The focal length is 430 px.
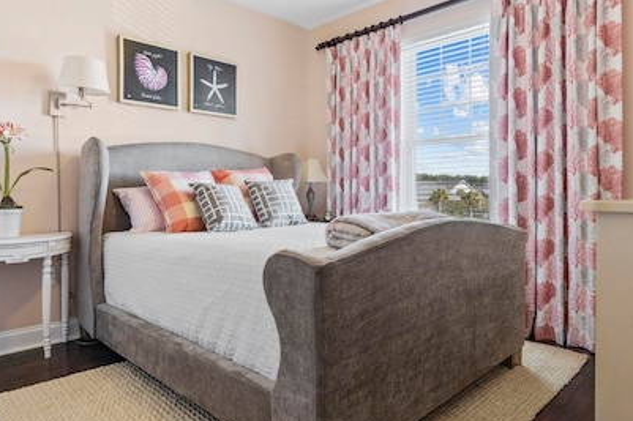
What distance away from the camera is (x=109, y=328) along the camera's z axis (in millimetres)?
2329

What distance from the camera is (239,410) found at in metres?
1.49

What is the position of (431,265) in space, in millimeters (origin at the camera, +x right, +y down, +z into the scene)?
(418, 201, 1639)

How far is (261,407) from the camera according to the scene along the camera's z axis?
140 centimetres

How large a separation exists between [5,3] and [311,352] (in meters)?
2.81

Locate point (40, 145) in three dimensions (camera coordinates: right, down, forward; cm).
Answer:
(-177, -42, 265)

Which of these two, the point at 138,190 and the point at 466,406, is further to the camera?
the point at 138,190

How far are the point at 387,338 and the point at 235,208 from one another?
1589mm

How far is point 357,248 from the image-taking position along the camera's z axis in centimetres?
132

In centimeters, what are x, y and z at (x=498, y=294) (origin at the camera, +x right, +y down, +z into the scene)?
(84, 39, 211)

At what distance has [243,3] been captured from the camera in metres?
3.81

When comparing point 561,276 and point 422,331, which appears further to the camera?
point 561,276

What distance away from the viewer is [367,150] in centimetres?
385

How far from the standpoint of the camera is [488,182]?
327 cm

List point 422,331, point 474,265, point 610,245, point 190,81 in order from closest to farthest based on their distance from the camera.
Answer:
1. point 610,245
2. point 422,331
3. point 474,265
4. point 190,81

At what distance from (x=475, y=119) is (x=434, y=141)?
0.36 metres

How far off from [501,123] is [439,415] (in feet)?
6.69

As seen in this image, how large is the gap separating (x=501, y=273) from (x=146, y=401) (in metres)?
1.74

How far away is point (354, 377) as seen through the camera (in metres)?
1.31

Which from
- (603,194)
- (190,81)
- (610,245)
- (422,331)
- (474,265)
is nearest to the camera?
(610,245)

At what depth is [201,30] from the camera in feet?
11.6

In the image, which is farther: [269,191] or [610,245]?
[269,191]

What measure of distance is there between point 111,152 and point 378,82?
224 centimetres
